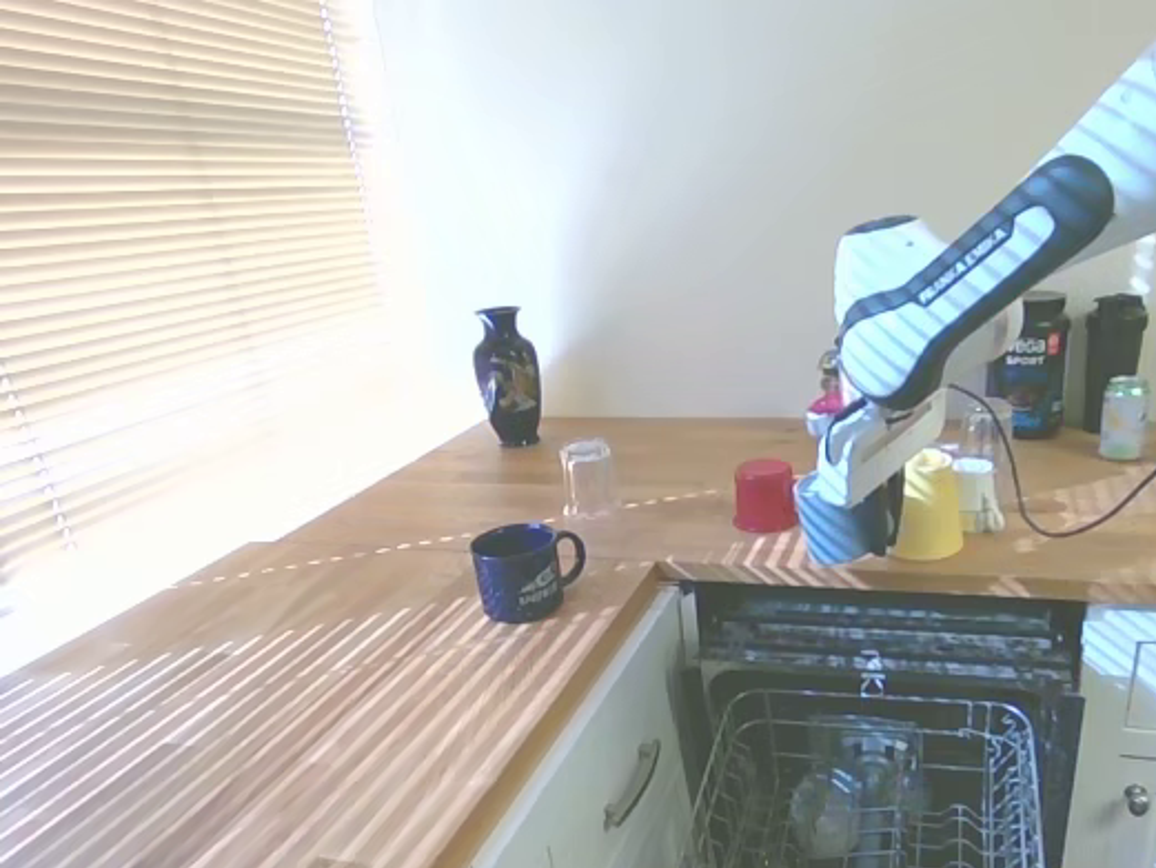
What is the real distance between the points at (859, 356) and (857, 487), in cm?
18.4
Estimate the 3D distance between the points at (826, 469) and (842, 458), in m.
0.023
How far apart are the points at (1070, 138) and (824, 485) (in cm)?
37.9
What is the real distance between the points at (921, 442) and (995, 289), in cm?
32.9
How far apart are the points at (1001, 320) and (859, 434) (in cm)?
16.8
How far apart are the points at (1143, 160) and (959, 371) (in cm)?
22.0
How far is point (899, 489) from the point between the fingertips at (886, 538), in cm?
6.2
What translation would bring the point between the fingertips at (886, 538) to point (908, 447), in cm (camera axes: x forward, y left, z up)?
-5.7, -1.2, 9.6
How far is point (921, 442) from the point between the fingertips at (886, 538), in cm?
11.4
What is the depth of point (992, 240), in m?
0.618
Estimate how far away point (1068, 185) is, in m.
0.576
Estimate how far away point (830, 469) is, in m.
0.859
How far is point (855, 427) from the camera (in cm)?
85.2
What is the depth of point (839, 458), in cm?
84.8
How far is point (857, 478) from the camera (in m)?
0.871
